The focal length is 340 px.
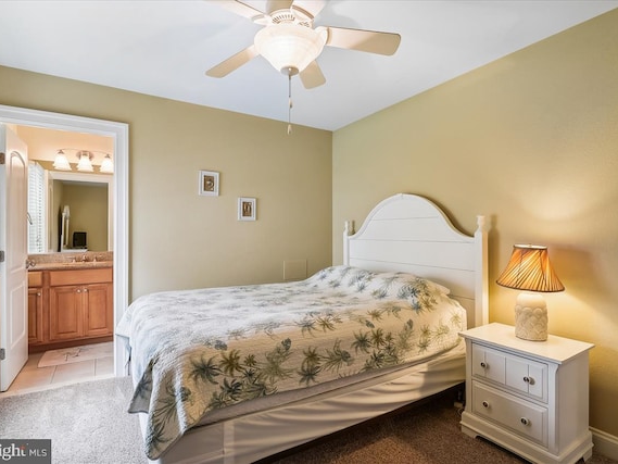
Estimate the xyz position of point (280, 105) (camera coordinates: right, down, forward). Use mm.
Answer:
(-268, -1229, 3289)

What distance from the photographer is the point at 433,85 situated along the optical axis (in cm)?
276

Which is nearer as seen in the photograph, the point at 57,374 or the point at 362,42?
the point at 362,42

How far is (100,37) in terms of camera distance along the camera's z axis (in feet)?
7.20

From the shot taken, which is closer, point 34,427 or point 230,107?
point 34,427

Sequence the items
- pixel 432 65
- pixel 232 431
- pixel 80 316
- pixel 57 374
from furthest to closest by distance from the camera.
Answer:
pixel 80 316, pixel 57 374, pixel 432 65, pixel 232 431

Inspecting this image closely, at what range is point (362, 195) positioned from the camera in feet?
11.9

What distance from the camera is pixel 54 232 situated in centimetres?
419

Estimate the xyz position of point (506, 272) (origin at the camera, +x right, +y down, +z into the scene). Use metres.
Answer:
(1.18, 0.24, 1.94)

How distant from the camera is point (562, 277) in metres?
1.98

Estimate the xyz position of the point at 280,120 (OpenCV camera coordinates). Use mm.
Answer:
(-302, -1232, 3715)

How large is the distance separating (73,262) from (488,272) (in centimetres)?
440

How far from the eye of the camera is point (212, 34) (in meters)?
2.12

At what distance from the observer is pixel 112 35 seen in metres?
2.17

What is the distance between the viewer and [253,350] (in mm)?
1618

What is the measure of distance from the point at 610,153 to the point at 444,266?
124 cm

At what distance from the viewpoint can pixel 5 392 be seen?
8.68 ft

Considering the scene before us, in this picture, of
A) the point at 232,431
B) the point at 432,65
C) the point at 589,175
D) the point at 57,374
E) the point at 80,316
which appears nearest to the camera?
the point at 232,431

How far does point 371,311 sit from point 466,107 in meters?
1.74

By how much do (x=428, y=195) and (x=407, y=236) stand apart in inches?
15.6

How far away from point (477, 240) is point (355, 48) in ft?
5.03

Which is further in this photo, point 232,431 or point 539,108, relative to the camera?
point 539,108

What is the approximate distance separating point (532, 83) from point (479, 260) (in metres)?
1.22
